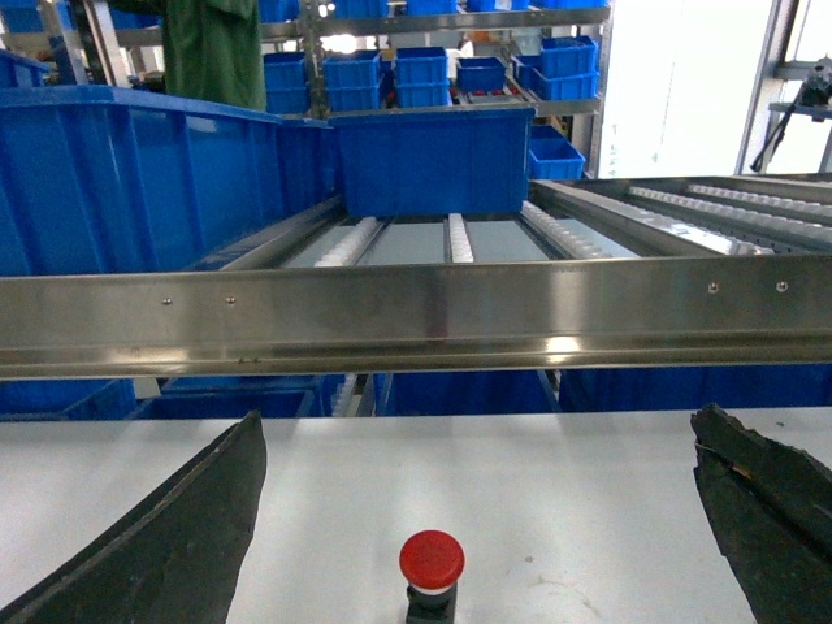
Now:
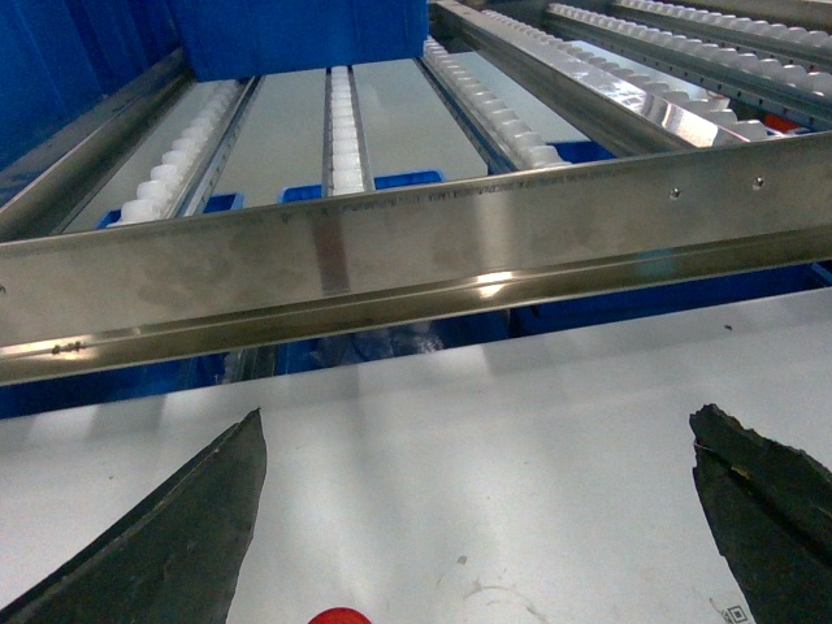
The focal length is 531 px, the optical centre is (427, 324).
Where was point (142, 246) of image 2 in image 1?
[329, 284]
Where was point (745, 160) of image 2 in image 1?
[772, 266]
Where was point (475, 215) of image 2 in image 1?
[555, 286]
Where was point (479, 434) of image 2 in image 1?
[549, 474]
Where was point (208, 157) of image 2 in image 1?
[357, 258]
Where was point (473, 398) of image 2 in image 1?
[546, 449]
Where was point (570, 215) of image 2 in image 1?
[629, 295]
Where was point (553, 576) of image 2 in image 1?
[607, 582]
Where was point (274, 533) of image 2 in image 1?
[376, 520]
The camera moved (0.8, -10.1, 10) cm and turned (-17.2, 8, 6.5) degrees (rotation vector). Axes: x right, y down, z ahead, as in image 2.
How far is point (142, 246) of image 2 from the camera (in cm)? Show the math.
In image 1: (329, 284)
Lens distortion: small
Corrected for the turn = (329, 284) rotated by (17.2, -8, -6.5) degrees = (225, 127)
Shift in y = 127 - 246 = -119 px
Pixels from centre = 127 - 324 = -197 px
Depth = (focal length * move down - pixels from centre * move ahead) / shift = (531 * (-10.1) - (-197) * 10) / (-119) = (-5363.1 - (-1970)) / (-119) = -3393.1 / (-119) = 28.5 cm
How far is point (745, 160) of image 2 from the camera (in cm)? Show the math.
In image 1: (772, 266)
Lens distortion: small
Corrected for the turn = (772, 266) rotated by (17.2, -8, -6.5) degrees = (682, 69)
Shift in y = 69 - 160 = -91 px
Pixels from centre = 69 - 324 = -255 px
Depth = (focal length * move down - pixels from centre * move ahead) / shift = (531 * (-10.1) - (-255) * 10) / (-91) = (-5363.1 - (-2550)) / (-91) = -2813.1 / (-91) = 30.9 cm
